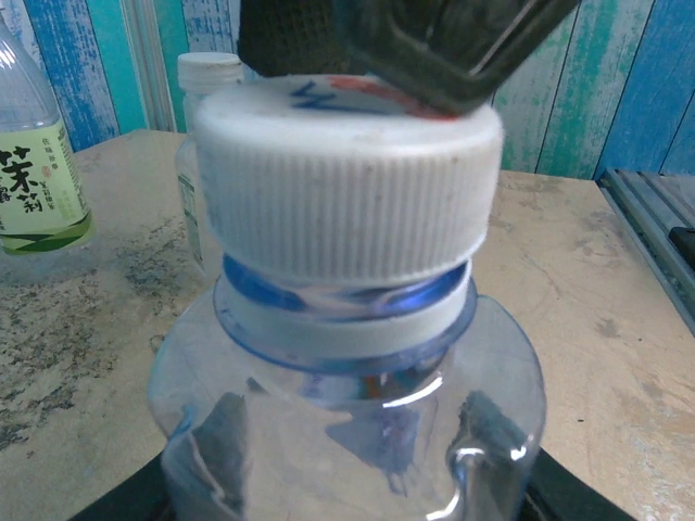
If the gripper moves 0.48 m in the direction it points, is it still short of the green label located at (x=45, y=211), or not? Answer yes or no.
No
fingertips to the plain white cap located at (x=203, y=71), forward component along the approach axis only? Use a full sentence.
Along where the gripper points, the separation between its tips and the plain white cap located at (x=203, y=71) is 20.9 cm.
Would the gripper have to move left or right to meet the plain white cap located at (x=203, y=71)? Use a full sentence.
The side of the gripper that the plain white cap located at (x=203, y=71) is on is the left.
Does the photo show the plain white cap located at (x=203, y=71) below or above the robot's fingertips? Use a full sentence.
In the photo, the plain white cap located at (x=203, y=71) is above the robot's fingertips.
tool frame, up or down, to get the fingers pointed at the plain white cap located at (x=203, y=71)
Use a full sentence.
In the end effector's frame, the vertical direction toward the plain white cap located at (x=203, y=71) is up.
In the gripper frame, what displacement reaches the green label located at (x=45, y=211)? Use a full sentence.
The fingertips will meet the green label located at (x=45, y=211) after a gripper-frame move of 21.9 cm to the left, 3.1 cm down and 21.1 cm forward.
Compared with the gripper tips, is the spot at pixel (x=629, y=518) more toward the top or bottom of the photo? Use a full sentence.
The spot at pixel (x=629, y=518) is nearer the bottom of the photo than the gripper tips.
